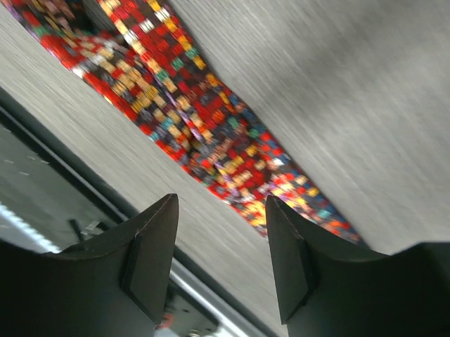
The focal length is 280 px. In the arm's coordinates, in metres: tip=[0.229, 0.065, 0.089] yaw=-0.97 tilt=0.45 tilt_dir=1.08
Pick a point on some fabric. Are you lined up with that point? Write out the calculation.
Fabric: at (145, 67)
Where the gripper would land: (241, 153)
Offset right in the picture: about -0.062 m
Offset up in the picture: about 0.060 m
Picture right, in the arm's axes = (cos(yaw), sin(yaw)) = (cos(-0.97), sin(-0.97)) = (0.565, -0.825)
Picture up, in the arm's axes = (-sin(yaw), cos(yaw)) = (0.825, 0.565)
Move = offset right * picture right + offset up * picture up = -0.062 * (0.565, -0.825) + 0.060 * (0.825, 0.565) = (0.014, 0.085) m
Target = tip + move = (0.229, 0.065) + (0.014, 0.085) = (0.243, 0.150) m
Distance to move = sqrt(0.014^2 + 0.085^2) = 0.086 m
Lined up (within 0.02 m)? 0.086 >= 0.02, so no
